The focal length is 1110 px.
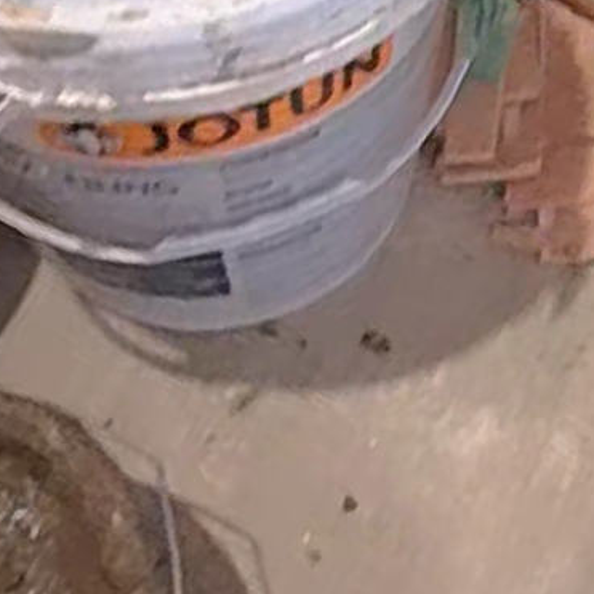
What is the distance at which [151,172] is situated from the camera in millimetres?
494

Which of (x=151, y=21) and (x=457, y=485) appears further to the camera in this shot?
(x=457, y=485)

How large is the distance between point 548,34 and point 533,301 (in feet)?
0.614

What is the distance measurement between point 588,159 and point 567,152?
14 millimetres

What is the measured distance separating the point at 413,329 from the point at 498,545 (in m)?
0.135

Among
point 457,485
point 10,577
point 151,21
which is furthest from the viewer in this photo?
point 457,485

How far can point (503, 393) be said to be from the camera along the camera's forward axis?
67.6cm

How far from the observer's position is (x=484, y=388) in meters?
0.678

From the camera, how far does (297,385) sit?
687mm

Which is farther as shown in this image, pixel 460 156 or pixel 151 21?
pixel 460 156

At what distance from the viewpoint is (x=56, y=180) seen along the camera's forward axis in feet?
1.673

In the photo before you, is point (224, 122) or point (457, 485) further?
point (457, 485)

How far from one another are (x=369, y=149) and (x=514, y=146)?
0.663 ft

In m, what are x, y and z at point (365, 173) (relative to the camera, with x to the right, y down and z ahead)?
(0.034, -0.060, 0.543)

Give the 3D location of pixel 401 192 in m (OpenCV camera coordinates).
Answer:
(0.066, -0.066, 0.705)

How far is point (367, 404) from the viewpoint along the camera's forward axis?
26.83 inches

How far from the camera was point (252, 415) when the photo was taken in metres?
0.683

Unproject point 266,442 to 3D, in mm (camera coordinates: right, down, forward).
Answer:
(-17, 84, 678)

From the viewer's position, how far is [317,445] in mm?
675

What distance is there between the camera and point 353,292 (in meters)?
0.703

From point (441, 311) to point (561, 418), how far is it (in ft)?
0.317

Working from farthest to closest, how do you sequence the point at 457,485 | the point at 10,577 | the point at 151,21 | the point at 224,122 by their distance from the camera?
the point at 457,485 → the point at 10,577 → the point at 224,122 → the point at 151,21

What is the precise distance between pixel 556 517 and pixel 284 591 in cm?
15.8
